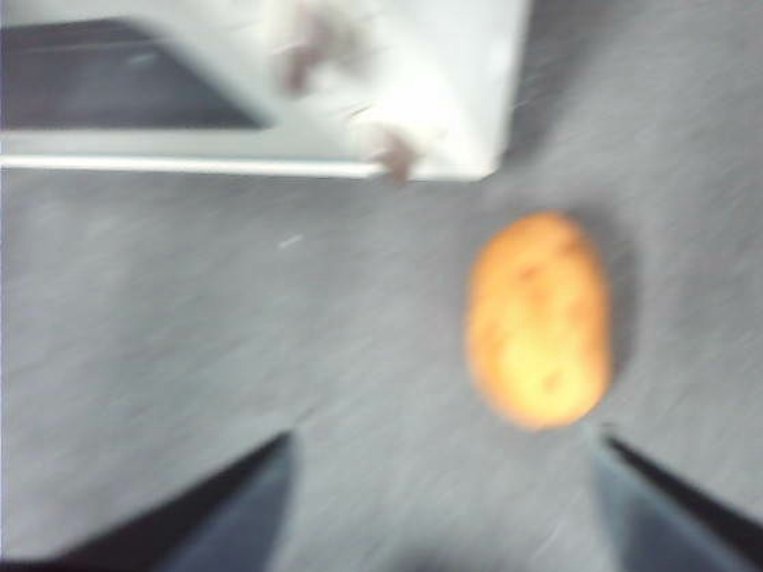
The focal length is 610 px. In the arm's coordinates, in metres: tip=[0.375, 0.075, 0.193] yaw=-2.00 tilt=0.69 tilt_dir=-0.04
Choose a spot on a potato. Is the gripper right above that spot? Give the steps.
Potato: at (536, 319)
Going straight down, the gripper lands at: (553, 470)
Error right in the image ≈ 0.003 m
Error up in the image ≈ 0.062 m
Image right, in the arm's axes = (cos(yaw), sin(yaw)) = (cos(-2.00), sin(-2.00)) = (-0.416, -0.909)
Image up, in the arm's axes = (-sin(yaw), cos(yaw)) = (0.909, -0.416)
Move = error right × image right + error up × image up = 0.003 × (-0.416, -0.909) + 0.062 × (0.909, -0.416) = (0.055, -0.029) m
Target = tip + move = (0.375, 0.075) + (0.055, -0.029) = (0.430, 0.046) m
Length of the move = √(0.055² + (-0.029)²) = 0.062 m
Lined up (within 0.02 m)? 0.062 ≥ 0.02, so no
